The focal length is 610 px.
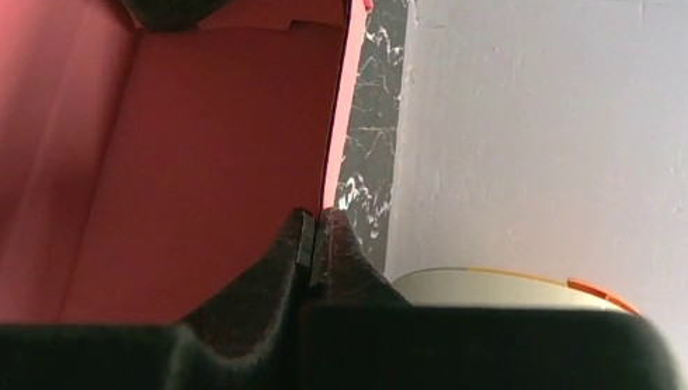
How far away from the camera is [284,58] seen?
165 mm

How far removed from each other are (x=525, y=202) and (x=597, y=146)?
93 mm

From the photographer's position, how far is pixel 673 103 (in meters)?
0.597

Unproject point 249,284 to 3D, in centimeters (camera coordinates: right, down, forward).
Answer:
(-1.5, 1.4, 9.5)

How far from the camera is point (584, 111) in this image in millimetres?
620

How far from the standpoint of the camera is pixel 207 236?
0.542 ft

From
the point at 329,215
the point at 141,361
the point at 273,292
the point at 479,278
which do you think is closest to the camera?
the point at 141,361

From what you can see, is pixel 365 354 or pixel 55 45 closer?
pixel 365 354

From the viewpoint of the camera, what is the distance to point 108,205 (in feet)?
0.590

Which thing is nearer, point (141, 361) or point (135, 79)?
point (141, 361)

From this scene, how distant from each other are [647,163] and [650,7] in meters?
0.156

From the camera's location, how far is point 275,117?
162 mm

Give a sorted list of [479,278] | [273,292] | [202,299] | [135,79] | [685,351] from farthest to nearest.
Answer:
1. [685,351]
2. [479,278]
3. [135,79]
4. [202,299]
5. [273,292]

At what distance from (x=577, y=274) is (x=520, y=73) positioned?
21.8 centimetres

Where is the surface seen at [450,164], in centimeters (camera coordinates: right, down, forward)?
(11.6, -3.4, 66.4)

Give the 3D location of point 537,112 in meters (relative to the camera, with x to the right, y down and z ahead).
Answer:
(0.203, -0.087, 0.634)

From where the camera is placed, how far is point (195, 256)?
0.166m

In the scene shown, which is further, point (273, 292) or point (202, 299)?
point (202, 299)

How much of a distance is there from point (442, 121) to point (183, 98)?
1.679 feet

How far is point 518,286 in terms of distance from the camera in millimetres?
480

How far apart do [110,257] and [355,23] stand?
0.315 feet

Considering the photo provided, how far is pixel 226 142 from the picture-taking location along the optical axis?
0.167 m

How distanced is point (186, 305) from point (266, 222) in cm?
3.2
